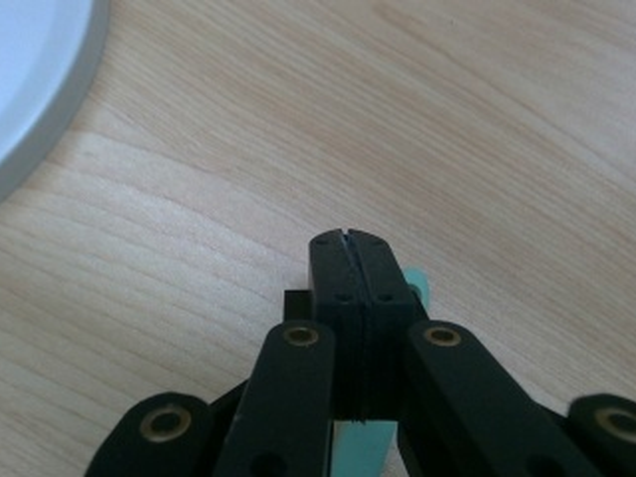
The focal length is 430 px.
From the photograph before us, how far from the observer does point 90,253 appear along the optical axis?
12.9 centimetres

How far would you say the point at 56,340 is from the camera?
4.79 inches

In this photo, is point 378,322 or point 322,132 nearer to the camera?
point 378,322

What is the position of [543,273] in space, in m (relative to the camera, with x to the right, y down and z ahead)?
(0.073, 0.011, 0.142)

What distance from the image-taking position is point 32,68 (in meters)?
0.133

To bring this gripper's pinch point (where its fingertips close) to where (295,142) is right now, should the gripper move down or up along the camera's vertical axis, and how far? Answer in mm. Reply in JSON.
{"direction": "up", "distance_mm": 39}

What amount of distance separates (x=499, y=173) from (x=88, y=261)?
0.451ft

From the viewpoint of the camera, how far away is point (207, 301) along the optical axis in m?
0.129

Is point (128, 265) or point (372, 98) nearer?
point (128, 265)

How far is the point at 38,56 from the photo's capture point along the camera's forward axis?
134mm

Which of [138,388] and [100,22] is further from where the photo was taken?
[100,22]

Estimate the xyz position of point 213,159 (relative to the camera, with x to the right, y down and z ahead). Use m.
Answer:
(-0.035, -0.026, 0.142)

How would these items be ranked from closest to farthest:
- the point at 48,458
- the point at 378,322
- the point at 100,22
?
the point at 378,322 < the point at 48,458 < the point at 100,22

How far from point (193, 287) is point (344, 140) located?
7.0 centimetres

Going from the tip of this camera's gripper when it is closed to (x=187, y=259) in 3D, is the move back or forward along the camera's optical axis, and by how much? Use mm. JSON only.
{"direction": "forward", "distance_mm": 19}

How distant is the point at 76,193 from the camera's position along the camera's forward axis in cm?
13.4

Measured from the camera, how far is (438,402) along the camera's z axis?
0.061m

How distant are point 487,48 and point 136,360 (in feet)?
0.540

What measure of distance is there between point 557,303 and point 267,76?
0.405 ft

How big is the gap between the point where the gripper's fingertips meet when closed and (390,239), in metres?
0.033

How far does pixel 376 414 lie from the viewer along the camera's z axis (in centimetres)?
8.0

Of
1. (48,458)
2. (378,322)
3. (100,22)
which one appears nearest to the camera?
(378,322)

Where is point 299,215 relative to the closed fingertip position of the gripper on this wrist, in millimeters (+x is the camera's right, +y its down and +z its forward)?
(-12, -14, 27)

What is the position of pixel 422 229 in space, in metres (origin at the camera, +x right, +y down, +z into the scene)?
(0.034, -0.003, 0.142)

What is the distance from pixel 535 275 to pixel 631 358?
1.49 inches

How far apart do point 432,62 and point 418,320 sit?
0.116 metres

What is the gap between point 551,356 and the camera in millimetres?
134
